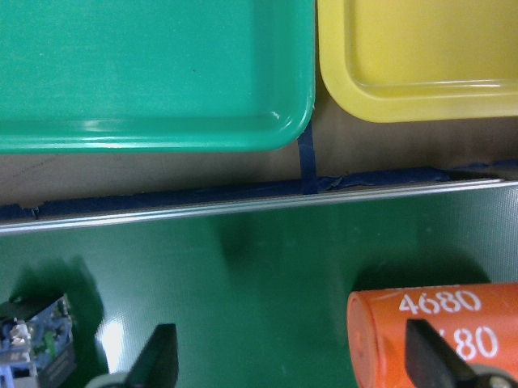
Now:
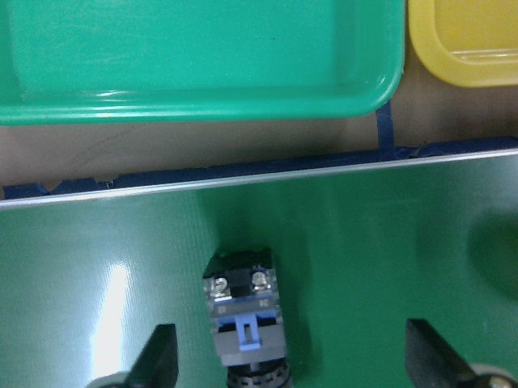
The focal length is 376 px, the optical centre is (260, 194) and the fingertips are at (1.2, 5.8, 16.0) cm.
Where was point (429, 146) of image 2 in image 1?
[351, 176]
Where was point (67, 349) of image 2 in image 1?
out of view
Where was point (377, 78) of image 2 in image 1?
[290, 113]
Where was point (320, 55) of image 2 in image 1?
[241, 87]
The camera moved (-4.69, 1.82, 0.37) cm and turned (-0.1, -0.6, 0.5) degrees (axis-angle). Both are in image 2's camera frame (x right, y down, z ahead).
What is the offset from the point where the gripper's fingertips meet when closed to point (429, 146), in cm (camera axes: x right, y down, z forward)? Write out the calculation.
Same point in image 1: (351, 176)
Lens distortion: small
Without the rotation = (351, 176) rotated by (0.1, 0.6, -0.5) degrees = (355, 174)
Shift in x = 355 - 429 = -74 px
Pixels from centre = 355 - 260 = 95 px
Depth = (focal length * move right - pixels from centre * move ahead) / shift = (376 * (-4.69) - 95 * 0.37) / (-74) = (-1763.44 - 35.15) / (-74) = -1798.59 / (-74) = 24.3 cm
Right of the camera = (x - centre x) * depth / focal length = (429 - 260) * 24.3 / 376 = 10.9 cm
Down from the camera = (y - centre y) * depth / focal length = (146 - 194) * 24.3 / 376 = -3.1 cm
Offset = (right, down, depth) - fingertips = (10.9, -3.1, 24.3) - (1.2, 5.8, 16.0) = (9.7, -8.9, 8.3) cm
Is that point where the fingertips would close? no
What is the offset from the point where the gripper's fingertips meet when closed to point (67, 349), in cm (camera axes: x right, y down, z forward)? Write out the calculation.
Same point in image 1: out of view, so can't triangulate
Depth by eye: about 19.0 cm
Right of the camera = (x - centre x) * depth / focal length = (67 - 260) * 19.0 / 376 = -9.8 cm
Down from the camera = (y - centre y) * depth / focal length = (349 - 194) * 19.0 / 376 = 7.8 cm
Offset = (right, down, depth) - fingertips = (-9.8, 7.8, 19.0) - (1.2, 5.8, 16.0) = (-11.0, 2.0, 3.0) cm
Is that point where the fingertips would close? no
